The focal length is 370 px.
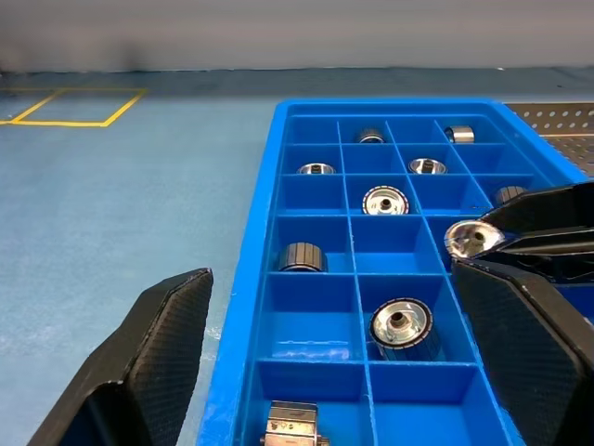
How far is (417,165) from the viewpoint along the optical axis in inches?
12.93

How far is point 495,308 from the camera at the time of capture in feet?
0.27

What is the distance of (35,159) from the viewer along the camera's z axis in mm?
464

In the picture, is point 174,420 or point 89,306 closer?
point 174,420

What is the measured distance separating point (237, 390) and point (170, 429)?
75mm

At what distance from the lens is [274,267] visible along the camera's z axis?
238 mm

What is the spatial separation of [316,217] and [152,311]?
19.2 cm

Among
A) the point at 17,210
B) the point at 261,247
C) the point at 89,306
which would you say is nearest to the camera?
the point at 261,247

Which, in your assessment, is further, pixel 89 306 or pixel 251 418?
pixel 89 306

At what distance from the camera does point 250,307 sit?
17.6 cm

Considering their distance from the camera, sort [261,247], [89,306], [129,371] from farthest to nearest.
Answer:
[89,306]
[261,247]
[129,371]

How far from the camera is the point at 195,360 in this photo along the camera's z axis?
88mm

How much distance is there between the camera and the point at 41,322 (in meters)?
0.26

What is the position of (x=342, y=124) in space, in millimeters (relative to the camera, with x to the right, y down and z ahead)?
(45, -103, 368)

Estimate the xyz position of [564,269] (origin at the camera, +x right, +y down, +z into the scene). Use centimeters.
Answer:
(12.4, 2.0, 16.8)

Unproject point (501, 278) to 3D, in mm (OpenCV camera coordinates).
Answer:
(44, 11, 79)

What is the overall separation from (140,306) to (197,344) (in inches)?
0.84

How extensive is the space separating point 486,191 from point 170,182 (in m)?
0.32

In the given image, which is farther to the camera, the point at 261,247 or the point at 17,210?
the point at 17,210

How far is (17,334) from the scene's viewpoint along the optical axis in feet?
0.84

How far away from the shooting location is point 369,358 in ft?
0.67

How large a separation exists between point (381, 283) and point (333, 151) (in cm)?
15.2

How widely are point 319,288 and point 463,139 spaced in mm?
230
